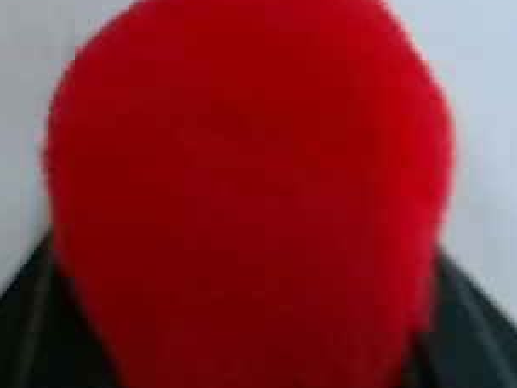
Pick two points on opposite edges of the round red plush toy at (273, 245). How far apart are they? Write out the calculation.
Physical size ≈ 3.6 cm
Edge pixels: (68, 275), (439, 222)
Size in the image = √((439 - 68)² + (275 - 222)²) = 375 px
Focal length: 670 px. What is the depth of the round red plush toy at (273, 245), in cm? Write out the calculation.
Depth = focal length × physical size / size in the image = 670 × 3.6 / 375 = 6.4 cm
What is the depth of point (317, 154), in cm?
6.1
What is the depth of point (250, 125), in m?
0.062
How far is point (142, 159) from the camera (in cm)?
6.2
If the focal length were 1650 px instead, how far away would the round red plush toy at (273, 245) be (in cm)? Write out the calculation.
Depth = focal length × physical size / size in the image = 1650 × 3.6 / 375 = 15.8 cm
